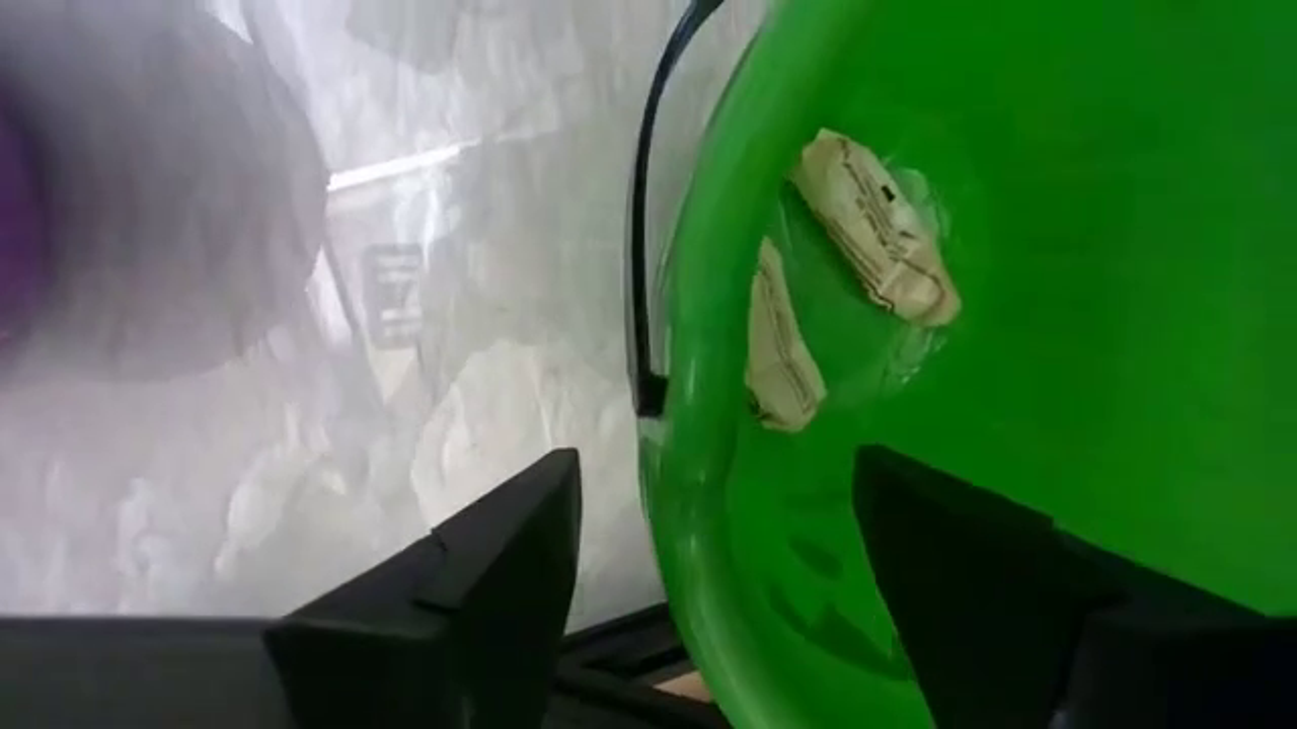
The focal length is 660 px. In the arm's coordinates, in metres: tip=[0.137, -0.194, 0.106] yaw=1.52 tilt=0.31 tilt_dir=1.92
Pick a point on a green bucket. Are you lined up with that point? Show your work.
Green bucket: at (973, 406)
Spot straight below the gripper: (589, 354)
Gap right in the picture ≈ 0.107 m
Gap up in the picture ≈ -0.012 m
Picture right, in the arm's axes = (cos(yaw), sin(yaw)) = (cos(1.52), sin(1.52)) = (0.051, 0.999)
Picture up, in the arm's axes = (-sin(yaw), cos(yaw)) = (-0.999, 0.051)
Move = gap right × picture right + gap up × picture up = 0.107 × (0.051, 0.999) + (-0.012) × (-0.999, 0.051) = (0.017, 0.106) m
Target = tip + move = (0.137, -0.194) + (0.017, 0.106) = (0.154, -0.088) m
Length of the move = √(0.017² + 0.106²) = 0.107 m
Lined up (within 0.02 m)? 0.107 ≥ 0.02, so no
